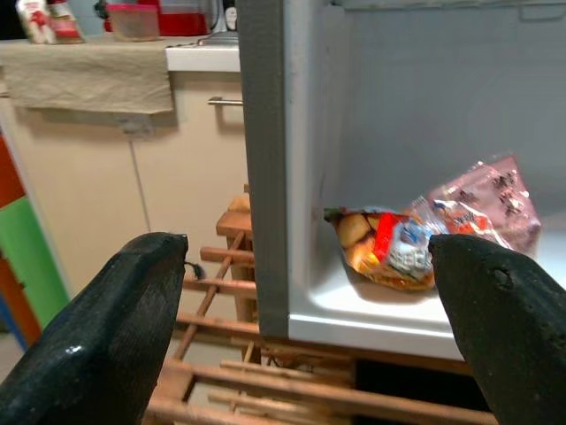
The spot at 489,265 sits 2.9 in from the camera.
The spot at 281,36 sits 6.8 in from the camera.
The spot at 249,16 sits 6.6 in from the camera.
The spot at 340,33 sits 11.3 in from the camera.
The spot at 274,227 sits 8.6 in from the camera.
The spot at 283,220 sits 8.5 in from the camera.
